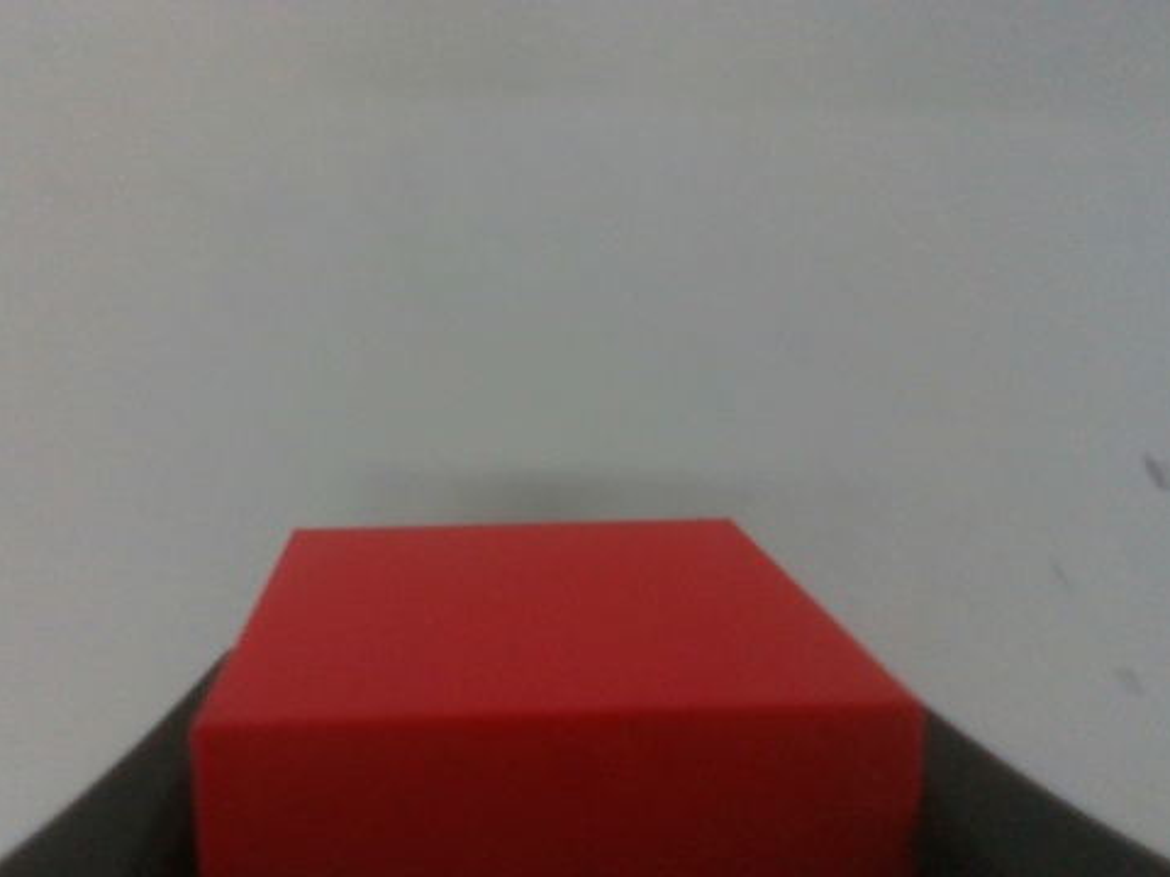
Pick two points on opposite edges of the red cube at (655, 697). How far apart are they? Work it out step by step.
Actual size ≈ 6.3 cm
Endpoints: (208, 697), (912, 697)
Size in pixels = 912 - 208 = 704 px
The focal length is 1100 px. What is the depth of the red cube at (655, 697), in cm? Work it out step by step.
Depth = focal length × actual size / size in pixels = 1100 × 6.3 / 704 = 9.8 cm
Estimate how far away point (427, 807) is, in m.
0.086
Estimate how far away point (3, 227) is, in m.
0.241
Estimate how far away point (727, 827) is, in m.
0.091
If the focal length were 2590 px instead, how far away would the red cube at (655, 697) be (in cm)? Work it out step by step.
Depth = focal length × actual size / size in pixels = 2590 × 6.3 / 704 = 23.2 cm
